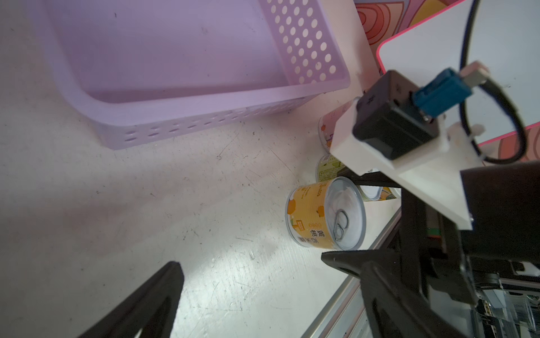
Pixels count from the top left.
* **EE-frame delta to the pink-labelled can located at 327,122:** right by 89 mm, up by 10 mm, forward by 231 mm
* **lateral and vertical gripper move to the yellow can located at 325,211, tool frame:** right by 54 mm, down by 35 mm
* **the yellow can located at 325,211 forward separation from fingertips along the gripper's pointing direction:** 85 mm
